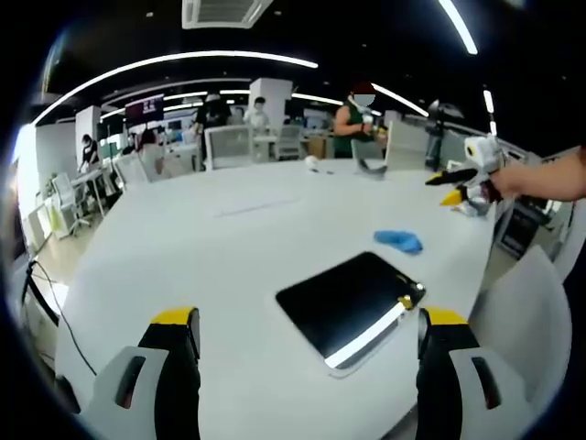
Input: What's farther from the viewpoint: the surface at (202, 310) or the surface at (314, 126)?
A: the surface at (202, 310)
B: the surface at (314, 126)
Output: B
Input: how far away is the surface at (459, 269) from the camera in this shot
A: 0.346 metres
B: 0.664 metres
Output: A
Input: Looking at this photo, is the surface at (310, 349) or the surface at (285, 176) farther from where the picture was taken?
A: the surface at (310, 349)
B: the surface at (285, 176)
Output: B
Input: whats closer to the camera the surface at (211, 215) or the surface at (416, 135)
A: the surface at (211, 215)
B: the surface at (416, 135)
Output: A
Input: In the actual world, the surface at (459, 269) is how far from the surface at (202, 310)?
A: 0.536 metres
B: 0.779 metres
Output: A
